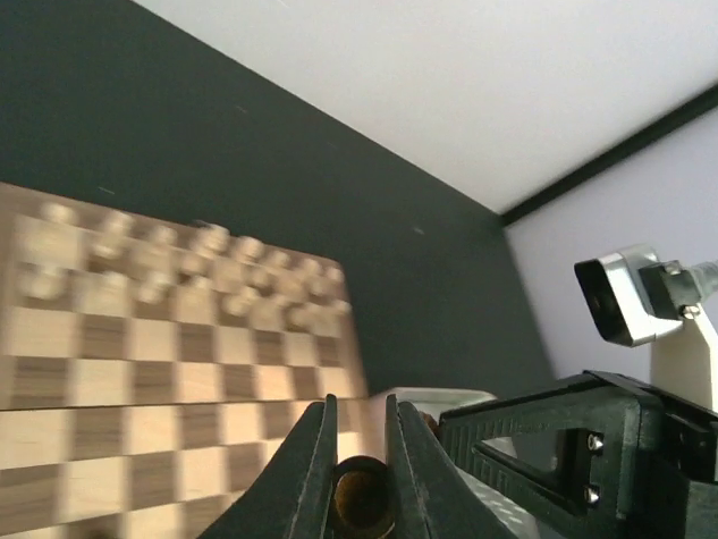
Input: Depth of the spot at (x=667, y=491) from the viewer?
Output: 16.1 centimetres
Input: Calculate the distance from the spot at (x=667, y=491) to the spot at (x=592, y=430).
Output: 3.0 centimetres
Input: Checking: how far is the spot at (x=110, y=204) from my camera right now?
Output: 34.8 centimetres
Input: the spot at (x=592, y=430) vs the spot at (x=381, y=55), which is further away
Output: The spot at (x=381, y=55)
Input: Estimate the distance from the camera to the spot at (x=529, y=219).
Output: 94.1 centimetres
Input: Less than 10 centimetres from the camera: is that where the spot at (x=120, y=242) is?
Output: No
